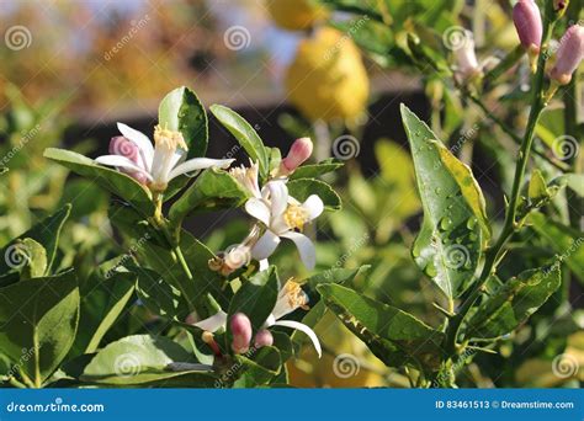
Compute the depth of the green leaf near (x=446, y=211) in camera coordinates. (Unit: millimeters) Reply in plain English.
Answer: Approximately 663 mm.
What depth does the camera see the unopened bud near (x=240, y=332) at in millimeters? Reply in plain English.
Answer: Its depth is about 611 mm.
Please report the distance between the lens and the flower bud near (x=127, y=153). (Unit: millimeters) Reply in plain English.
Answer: About 644 mm from the camera.
